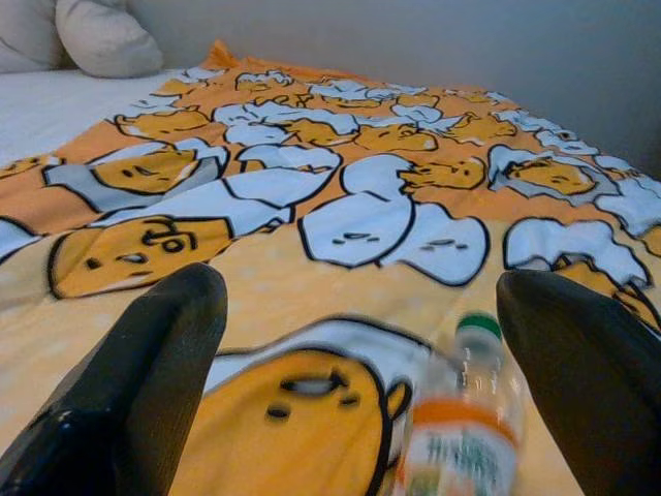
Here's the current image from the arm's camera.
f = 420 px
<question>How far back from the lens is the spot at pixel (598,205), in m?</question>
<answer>0.478 m</answer>
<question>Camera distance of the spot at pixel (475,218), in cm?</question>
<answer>42.0 cm</answer>
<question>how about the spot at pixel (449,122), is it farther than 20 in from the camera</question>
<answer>Yep</answer>
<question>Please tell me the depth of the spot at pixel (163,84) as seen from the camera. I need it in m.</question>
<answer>0.902 m</answer>
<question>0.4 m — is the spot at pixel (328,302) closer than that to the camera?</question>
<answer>Yep</answer>
